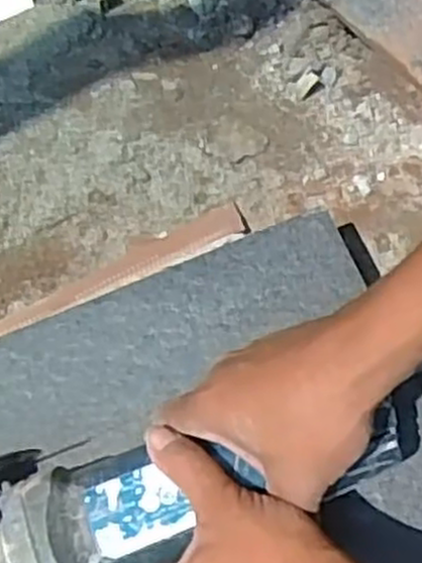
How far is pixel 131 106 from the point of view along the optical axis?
0.62 meters

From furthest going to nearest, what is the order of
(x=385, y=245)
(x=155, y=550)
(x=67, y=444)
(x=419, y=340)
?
(x=385, y=245) → (x=67, y=444) → (x=155, y=550) → (x=419, y=340)

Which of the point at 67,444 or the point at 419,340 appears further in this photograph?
the point at 67,444

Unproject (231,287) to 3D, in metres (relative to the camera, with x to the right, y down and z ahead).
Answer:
(0.013, 0.003, 0.514)

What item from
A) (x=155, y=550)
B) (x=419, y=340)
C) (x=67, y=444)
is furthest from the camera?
(x=67, y=444)

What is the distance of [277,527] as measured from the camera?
0.38 m

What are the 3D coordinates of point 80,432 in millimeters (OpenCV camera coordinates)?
(-81, 92, 493)

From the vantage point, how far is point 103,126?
0.62m

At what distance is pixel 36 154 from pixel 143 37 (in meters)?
0.14

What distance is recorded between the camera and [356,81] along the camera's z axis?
637 mm

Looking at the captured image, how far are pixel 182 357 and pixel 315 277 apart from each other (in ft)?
0.32

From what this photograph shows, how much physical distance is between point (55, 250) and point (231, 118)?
0.17 m

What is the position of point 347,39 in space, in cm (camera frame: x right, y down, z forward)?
(11.3, -20.1, 64.7)

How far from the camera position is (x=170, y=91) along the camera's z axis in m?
0.63

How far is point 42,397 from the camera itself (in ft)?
1.64

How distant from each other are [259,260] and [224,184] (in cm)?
10.4

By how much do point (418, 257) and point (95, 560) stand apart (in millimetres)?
219

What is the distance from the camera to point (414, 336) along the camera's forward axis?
360mm

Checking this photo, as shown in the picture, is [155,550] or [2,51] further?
[2,51]

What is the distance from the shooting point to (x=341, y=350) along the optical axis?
0.37 m

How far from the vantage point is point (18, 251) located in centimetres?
62.6

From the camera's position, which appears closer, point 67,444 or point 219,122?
point 67,444

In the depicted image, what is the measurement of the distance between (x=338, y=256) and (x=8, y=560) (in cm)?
26.4
